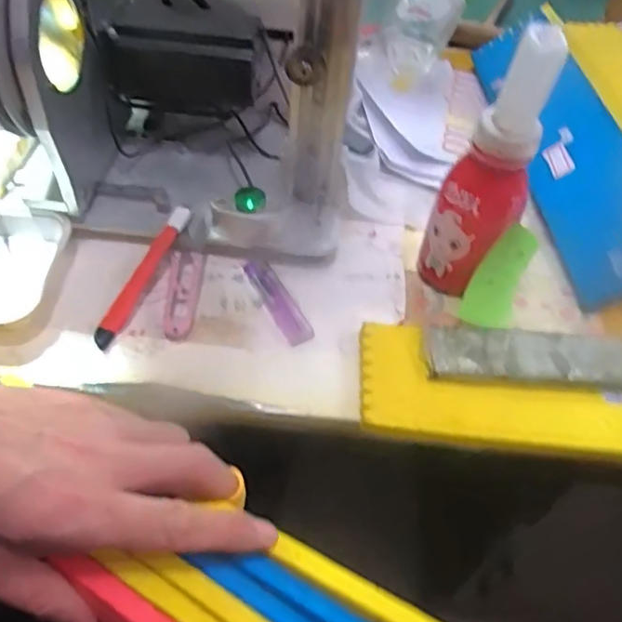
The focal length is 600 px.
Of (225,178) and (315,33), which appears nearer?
(315,33)

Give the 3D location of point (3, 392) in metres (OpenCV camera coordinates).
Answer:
(-0.153, 0.040, 0.288)

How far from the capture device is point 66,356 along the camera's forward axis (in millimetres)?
397

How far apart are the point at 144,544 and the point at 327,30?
30.8 cm

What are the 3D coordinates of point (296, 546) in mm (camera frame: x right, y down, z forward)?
(-9, 119, 305)

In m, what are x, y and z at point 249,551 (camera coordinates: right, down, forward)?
(-0.032, 0.120, 0.300)

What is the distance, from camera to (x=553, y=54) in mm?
326

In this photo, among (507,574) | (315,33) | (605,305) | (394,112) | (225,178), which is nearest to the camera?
(315,33)

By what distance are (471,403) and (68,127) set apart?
324 millimetres

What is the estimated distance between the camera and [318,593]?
299 mm

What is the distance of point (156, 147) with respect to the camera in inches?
20.19

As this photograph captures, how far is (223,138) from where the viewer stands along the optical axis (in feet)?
1.71

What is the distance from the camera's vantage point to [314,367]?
403mm

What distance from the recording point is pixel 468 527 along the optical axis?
69.9 centimetres

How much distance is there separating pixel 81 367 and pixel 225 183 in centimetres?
19.2

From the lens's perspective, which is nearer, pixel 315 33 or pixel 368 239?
pixel 315 33

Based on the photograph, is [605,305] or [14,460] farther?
[605,305]

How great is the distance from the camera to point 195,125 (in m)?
0.53

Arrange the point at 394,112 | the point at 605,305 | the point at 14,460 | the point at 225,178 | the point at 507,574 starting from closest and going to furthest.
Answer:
the point at 14,460, the point at 605,305, the point at 225,178, the point at 394,112, the point at 507,574

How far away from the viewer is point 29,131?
375 millimetres

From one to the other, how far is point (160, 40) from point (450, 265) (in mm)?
272

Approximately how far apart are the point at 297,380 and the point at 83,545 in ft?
0.57

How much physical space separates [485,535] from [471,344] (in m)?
0.38
